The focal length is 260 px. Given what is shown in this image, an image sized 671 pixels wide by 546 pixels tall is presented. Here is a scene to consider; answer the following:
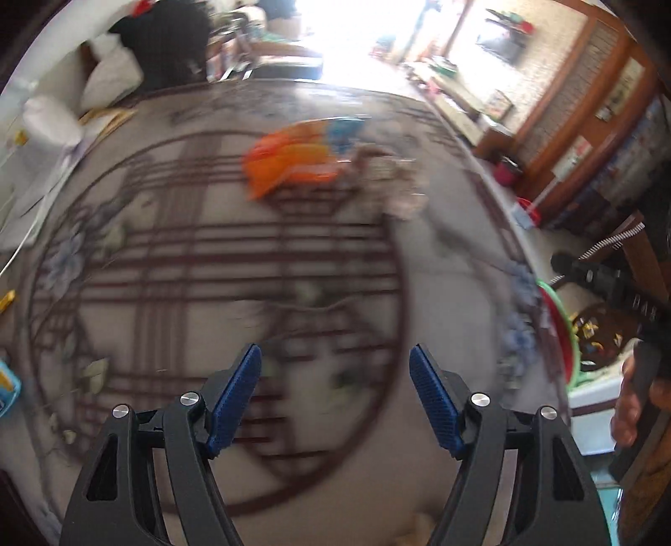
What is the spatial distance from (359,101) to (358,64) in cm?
359.1

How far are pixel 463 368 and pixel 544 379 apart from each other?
143 mm

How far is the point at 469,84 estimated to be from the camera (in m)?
2.11

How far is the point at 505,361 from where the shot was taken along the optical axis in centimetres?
22.1

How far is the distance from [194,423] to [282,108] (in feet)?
1.42

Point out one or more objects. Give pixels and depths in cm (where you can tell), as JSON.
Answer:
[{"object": "bin", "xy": [562, 336]}, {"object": "patterned tablecloth", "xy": [440, 303], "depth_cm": 23.4}, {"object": "white roll", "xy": [50, 117]}, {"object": "crumpled pale wrapper", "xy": [399, 185], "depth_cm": 22.9}]

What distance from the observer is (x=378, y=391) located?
18.6 cm

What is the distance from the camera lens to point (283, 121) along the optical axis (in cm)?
32.3

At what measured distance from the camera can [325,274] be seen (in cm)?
22.2

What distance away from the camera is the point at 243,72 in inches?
37.83

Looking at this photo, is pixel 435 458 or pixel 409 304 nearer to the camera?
pixel 435 458

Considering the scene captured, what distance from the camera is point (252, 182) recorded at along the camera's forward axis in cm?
23.8

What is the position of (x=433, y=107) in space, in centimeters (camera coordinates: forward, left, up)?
(237.9, -115.6, 207.4)

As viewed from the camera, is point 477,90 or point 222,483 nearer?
point 222,483

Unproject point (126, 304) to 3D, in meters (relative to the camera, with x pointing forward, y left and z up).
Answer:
(0.168, 0.180, -0.018)

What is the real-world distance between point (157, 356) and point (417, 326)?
218 mm

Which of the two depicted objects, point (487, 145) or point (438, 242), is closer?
point (438, 242)

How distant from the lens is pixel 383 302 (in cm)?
22.2
